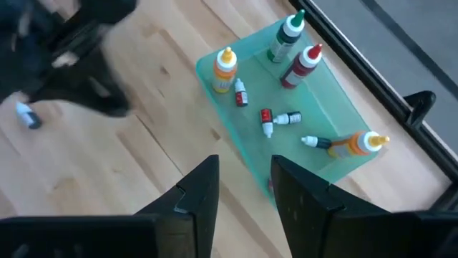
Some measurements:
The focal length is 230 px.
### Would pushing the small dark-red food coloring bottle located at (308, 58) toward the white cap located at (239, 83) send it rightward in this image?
No

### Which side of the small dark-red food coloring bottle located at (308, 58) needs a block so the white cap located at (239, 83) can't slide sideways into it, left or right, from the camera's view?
Left

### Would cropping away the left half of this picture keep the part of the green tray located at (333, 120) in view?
Yes

